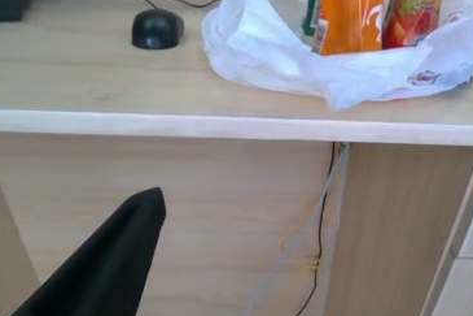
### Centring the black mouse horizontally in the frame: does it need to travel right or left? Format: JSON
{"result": "right"}

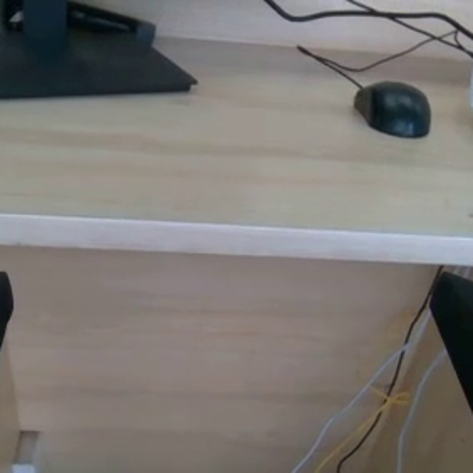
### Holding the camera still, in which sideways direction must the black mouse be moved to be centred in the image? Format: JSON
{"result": "left"}

